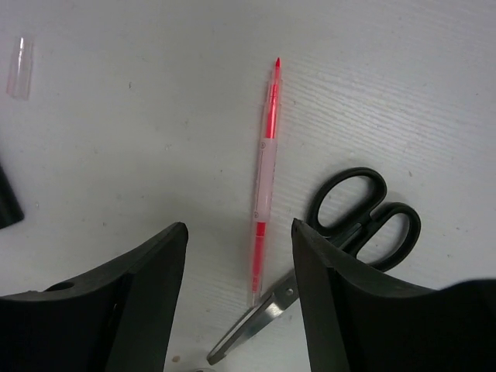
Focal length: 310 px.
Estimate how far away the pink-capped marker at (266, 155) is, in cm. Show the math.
True span ≈ 14.7 cm
Edge pixels: (252, 306), (276, 59)
Span in pixels = √((276 − 252)² + (306 − 59)²) = 248 px
Depth = focal length × true span ÷ span in pixels = 310 × 14.7 ÷ 248 = 18.4 cm
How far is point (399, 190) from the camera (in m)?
0.181
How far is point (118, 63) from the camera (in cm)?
17.5
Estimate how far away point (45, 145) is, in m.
0.181
